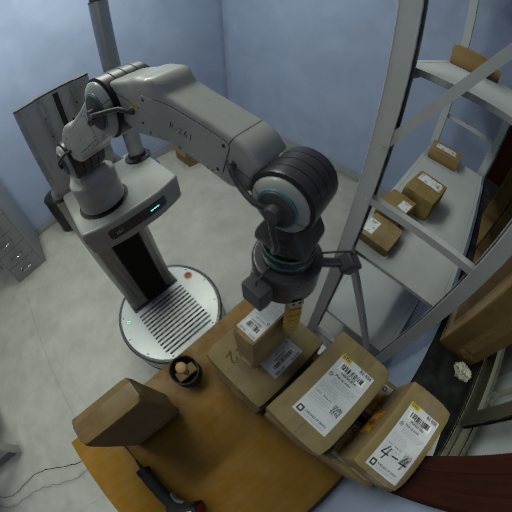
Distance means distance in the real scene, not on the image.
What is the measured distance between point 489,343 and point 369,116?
1870mm

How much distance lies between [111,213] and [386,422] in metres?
0.742

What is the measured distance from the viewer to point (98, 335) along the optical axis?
4.704 ft

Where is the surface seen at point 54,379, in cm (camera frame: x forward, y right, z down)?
(122.7, -129.2, 79.2)

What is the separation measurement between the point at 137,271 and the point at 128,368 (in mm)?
641

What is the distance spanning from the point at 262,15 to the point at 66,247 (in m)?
2.702

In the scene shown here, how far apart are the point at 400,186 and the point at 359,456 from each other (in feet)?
3.577

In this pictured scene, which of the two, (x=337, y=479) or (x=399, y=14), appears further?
(x=337, y=479)

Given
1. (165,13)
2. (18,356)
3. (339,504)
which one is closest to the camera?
(339,504)

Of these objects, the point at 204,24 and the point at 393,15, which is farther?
the point at 204,24

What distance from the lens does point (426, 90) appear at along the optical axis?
1.299 meters

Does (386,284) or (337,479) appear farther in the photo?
(386,284)

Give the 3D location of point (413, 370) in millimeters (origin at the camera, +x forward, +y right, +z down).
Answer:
(721, 526, 382)

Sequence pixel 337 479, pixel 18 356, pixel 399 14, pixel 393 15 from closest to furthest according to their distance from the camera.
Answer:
pixel 399 14 < pixel 337 479 < pixel 393 15 < pixel 18 356

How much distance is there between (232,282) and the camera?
1668 mm

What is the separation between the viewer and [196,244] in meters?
1.860

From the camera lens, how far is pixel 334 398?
1.303 ft

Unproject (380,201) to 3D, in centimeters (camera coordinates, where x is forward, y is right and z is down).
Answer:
(62.1, 32.0, -14.0)

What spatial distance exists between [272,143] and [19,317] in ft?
7.647

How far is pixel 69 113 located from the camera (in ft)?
1.792

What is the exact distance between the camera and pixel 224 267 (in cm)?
173.8

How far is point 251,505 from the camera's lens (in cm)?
45.4

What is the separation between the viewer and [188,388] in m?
0.650
